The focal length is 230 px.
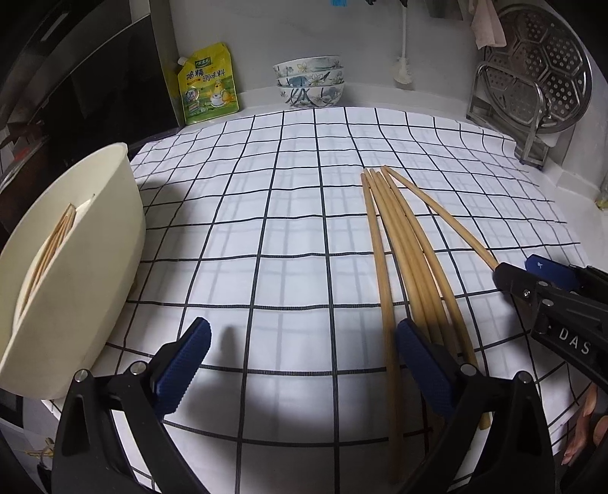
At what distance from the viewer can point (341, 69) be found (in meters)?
0.285

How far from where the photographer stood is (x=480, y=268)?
5.43 inches

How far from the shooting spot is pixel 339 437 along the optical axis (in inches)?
3.34

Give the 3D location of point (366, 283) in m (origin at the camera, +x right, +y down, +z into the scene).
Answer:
(0.038, 0.018, 0.140)

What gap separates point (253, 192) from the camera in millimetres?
207

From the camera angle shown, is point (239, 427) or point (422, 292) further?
point (422, 292)

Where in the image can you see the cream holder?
(87,274)

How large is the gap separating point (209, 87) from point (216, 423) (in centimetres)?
53.3

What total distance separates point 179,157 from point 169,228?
16.1 cm

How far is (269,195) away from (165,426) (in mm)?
192

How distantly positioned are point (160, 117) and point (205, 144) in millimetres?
216

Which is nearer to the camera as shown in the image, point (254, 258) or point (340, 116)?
point (254, 258)

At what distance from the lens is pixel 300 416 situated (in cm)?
9.3

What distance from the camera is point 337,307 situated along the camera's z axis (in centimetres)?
13.1

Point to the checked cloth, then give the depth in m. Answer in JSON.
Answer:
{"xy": [289, 198], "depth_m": 0.198}

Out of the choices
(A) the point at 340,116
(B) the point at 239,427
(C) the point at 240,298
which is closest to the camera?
(B) the point at 239,427

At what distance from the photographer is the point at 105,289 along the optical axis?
10.6 centimetres

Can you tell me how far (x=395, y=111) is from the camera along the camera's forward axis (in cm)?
28.3

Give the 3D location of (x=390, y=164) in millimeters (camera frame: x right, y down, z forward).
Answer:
(93, -97, 226)
